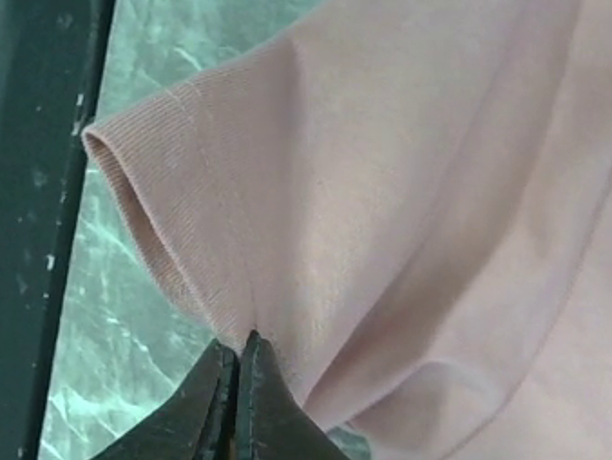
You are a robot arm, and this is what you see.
Question: I'd like the distance from the camera to pixel (446, 66).
Answer: It's 17.4 centimeters away.

Question: Tell me the distance from the viewpoint to pixel (382, 384).
Answer: Close to 20.7 centimeters.

Question: Camera distance of pixel (120, 372)?
Answer: I'd estimate 26.1 centimeters.

